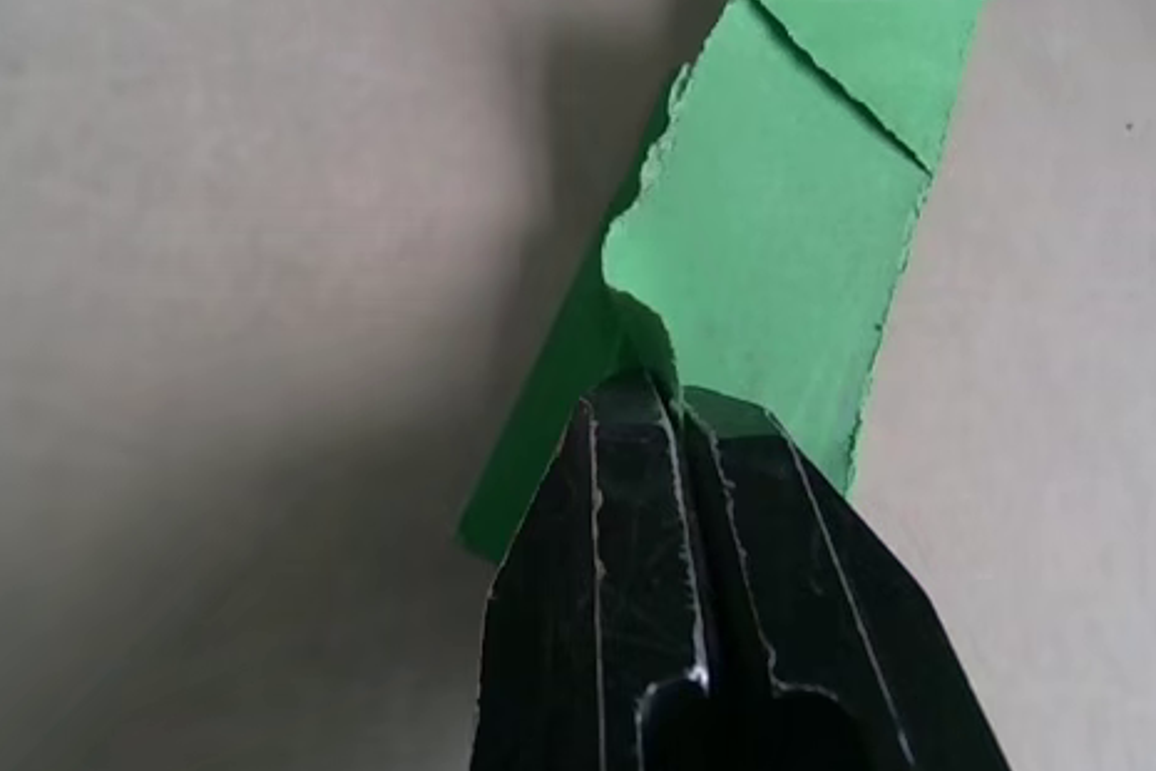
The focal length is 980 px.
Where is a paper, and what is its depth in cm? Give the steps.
Location: (744, 264)
Opposite edges: (633, 174), (892, 296)
Apparent size = √((892 − 633)² + (296 − 174)²) = 286 px
Real size ≈ 3.8 cm
Distance = focal length × real size ÷ apparent size = 980 × 3.8 ÷ 286 = 13.0 cm
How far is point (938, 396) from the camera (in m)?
0.129
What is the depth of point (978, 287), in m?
0.143
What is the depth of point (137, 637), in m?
0.078
